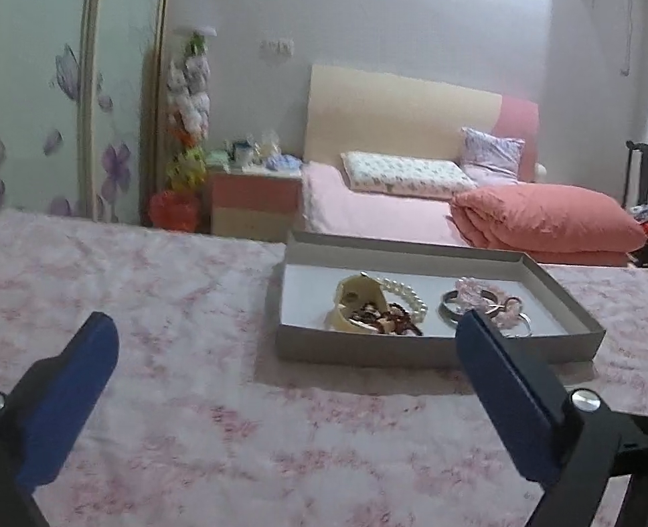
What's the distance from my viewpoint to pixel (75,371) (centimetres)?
8.0 cm.

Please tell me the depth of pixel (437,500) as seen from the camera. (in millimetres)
217 mm.

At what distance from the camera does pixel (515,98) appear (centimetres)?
224.2 cm.

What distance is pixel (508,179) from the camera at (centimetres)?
219.3 cm.

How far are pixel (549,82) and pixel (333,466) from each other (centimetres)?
279.8 cm.

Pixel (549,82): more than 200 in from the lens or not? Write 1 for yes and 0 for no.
0

